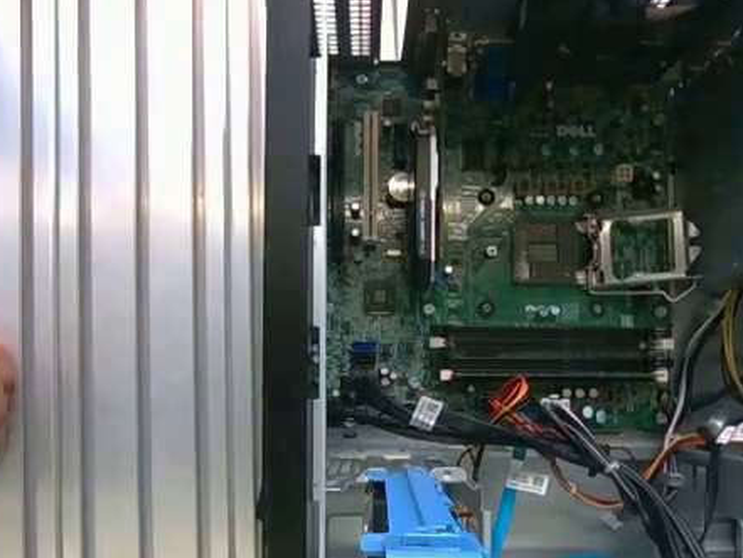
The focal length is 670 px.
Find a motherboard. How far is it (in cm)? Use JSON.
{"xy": [502, 226], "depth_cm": 44.9}
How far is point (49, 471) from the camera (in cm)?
45.8
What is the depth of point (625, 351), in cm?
43.9
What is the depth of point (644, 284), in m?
0.44
